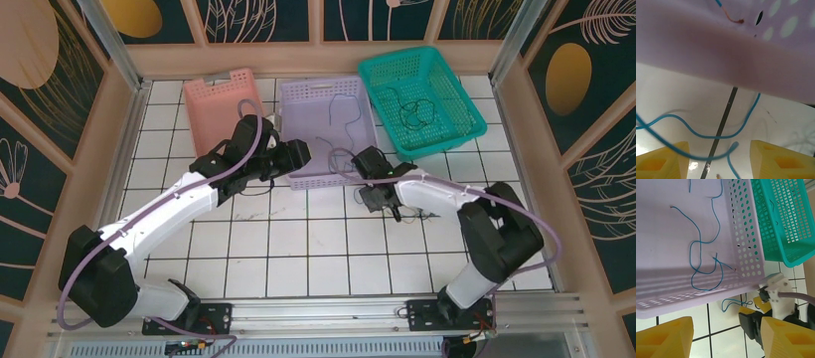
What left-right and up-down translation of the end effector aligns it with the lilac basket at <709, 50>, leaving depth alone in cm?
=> 0.7cm to the left, 5.2cm up
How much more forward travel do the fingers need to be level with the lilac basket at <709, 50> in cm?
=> 4.0cm
